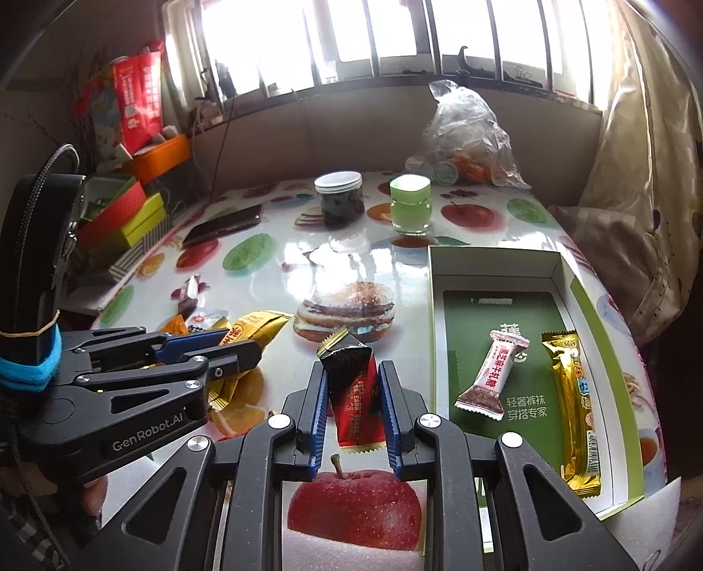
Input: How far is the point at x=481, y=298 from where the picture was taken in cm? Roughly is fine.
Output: 23
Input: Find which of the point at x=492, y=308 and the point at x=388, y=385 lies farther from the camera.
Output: point at x=492, y=308
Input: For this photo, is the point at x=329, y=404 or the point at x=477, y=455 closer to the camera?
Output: point at x=477, y=455
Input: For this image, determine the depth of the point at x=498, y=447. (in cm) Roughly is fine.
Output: 6
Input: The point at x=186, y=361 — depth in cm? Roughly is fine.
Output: 11
